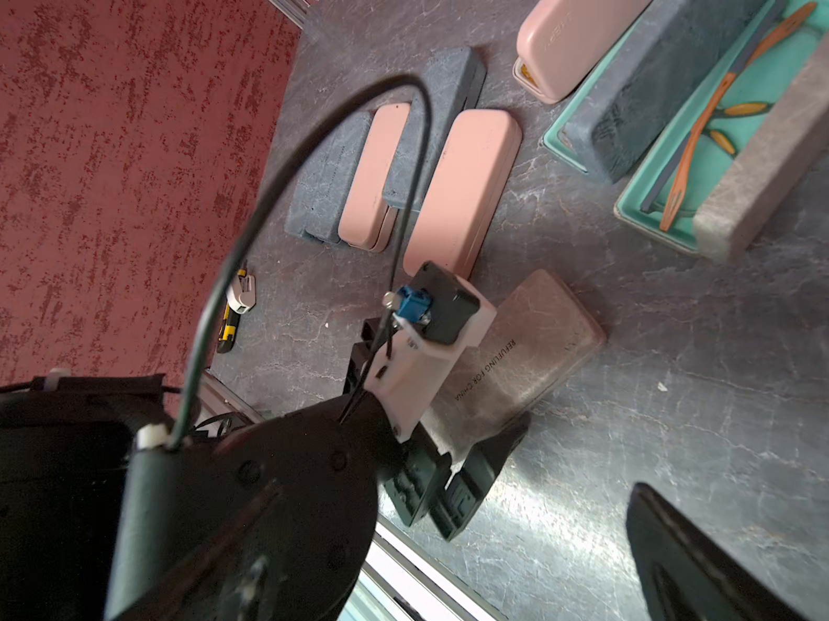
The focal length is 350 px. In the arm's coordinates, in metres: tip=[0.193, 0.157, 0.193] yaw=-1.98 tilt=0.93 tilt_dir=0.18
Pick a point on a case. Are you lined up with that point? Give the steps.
Case: pixel (535, 336)
Going straight down, the gripper lands at: (621, 451)
Error right in the picture ≈ -0.045 m
Error up in the picture ≈ 0.074 m
Picture right, in the arm's axes = (cos(yaw), sin(yaw)) = (cos(-1.98), sin(-1.98)) = (-0.398, -0.917)
Picture up, in the arm's axes = (-sin(yaw), cos(yaw)) = (0.917, -0.398)
Move = error right * picture right + error up * picture up = -0.045 * (-0.398, -0.917) + 0.074 * (0.917, -0.398) = (0.086, 0.012) m
Target = tip + move = (0.193, 0.157) + (0.086, 0.012) = (0.279, 0.169) m
Length of the move = sqrt(0.086^2 + 0.012^2) = 0.087 m
Lined up (within 0.02 m)? 0.087 >= 0.02, so no
